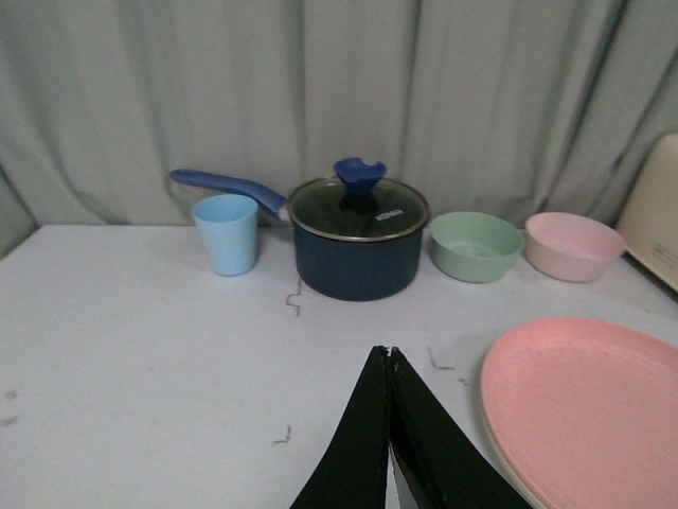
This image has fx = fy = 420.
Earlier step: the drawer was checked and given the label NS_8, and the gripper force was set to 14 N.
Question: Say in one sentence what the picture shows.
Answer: The picture shows a robot gripper over a white table set with a pot, a cup, two bowls and a pink plate.

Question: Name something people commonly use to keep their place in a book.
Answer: People commonly use a bookmark.

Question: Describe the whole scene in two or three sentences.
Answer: A white table stands in front of a pale grey curtain, with a light blue cup, a dark blue lidded pot, a green bowl and a pink bowl lined up towards the back. A pink plate lies at the right, and part of a cream-colored object shows at the right edge. The dark gripper reaches in from the bottom of the view.

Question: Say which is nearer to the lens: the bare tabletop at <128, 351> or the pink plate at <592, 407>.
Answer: pink plate

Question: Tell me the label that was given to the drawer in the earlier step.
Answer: The drawer was given the label NS_8.

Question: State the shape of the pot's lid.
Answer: The pot's lid is round.

